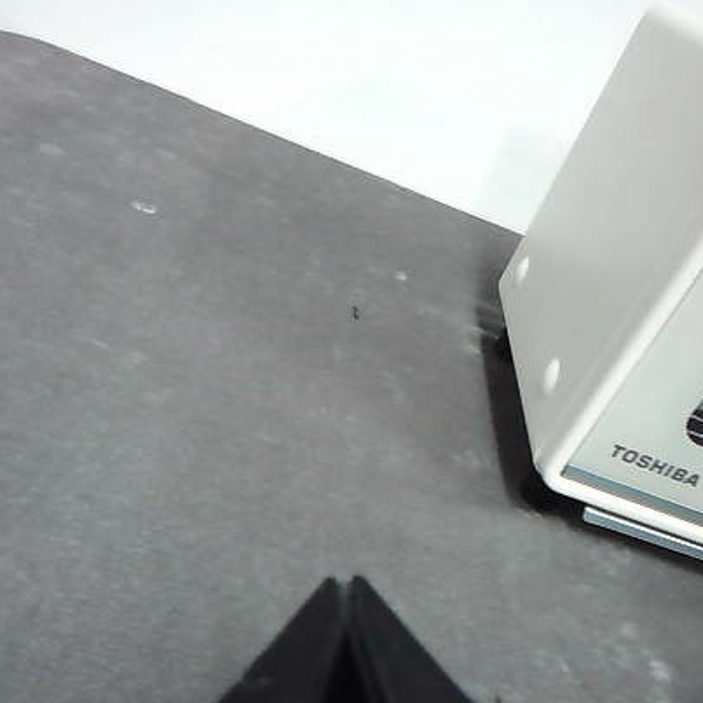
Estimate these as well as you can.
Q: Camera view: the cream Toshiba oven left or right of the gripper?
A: right
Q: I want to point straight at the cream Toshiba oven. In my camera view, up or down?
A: up
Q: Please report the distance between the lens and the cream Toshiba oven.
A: around 0.289 m
